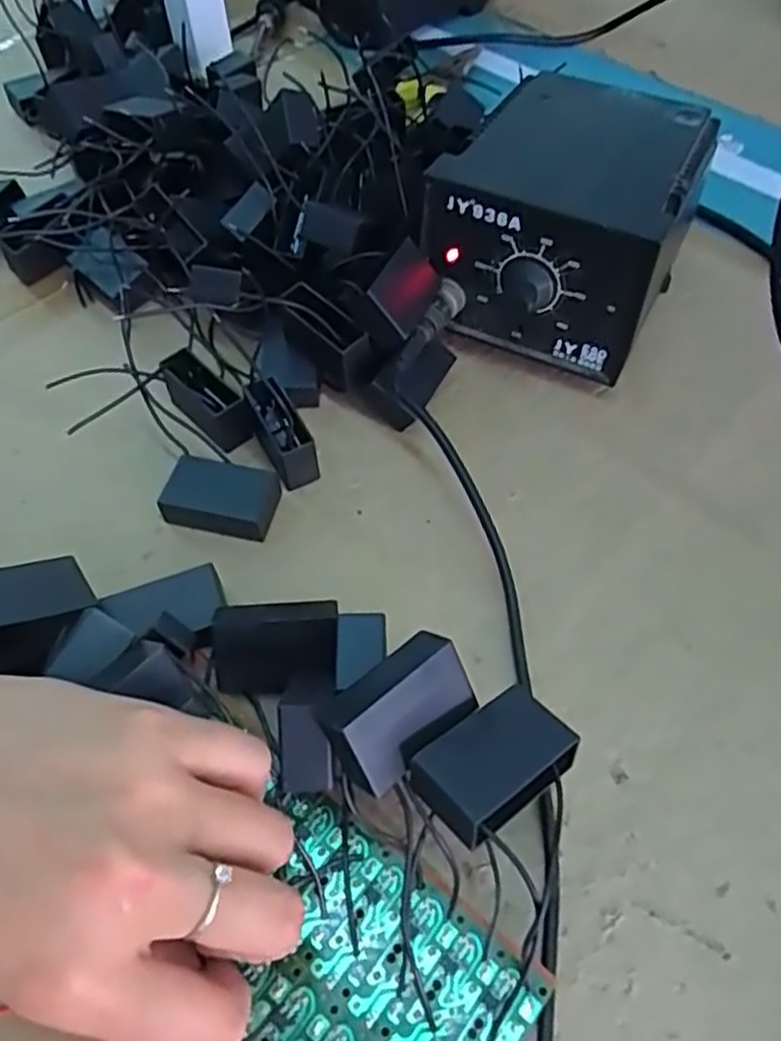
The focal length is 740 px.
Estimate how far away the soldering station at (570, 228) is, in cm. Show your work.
Edge pixels: (606, 84), (510, 352)
Real span ≈ 14.9 cm
Span in pixels = √((606 - 510)² + (352 - 84)²) = 285 px
Depth = focal length · real span / span in pixels = 740 · 14.9 / 285 = 38.7 cm
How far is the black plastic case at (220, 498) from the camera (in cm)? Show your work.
Edge pixels: (163, 488), (276, 510)
Real span ≈ 5.3 cm
Span in pixels = √((276 - 163)² + (510 - 488)²) = 115 px
Depth = focal length · real span / span in pixels = 740 · 5.3 / 115 = 34.1 cm
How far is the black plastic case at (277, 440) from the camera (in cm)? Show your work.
Edge pixels: (252, 381), (310, 483)
Real span ≈ 5.6 cm
Span in pixels = √((310 - 252)² + (483 - 381)²) = 117 px
Depth = focal length · real span / span in pixels = 740 · 5.6 / 117 = 35.4 cm
